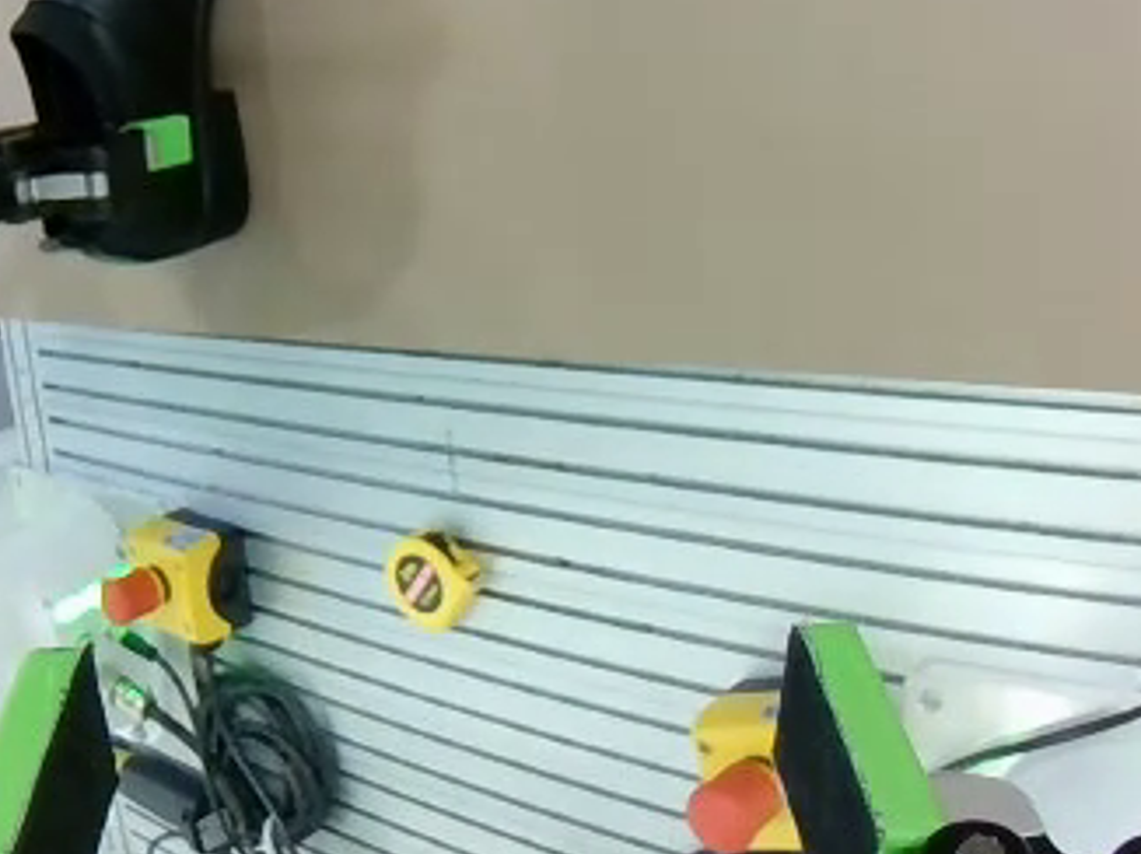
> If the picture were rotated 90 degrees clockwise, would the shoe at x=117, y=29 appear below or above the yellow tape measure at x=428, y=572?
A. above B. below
A.
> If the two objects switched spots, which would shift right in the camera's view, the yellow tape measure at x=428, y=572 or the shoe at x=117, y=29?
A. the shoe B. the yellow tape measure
A.
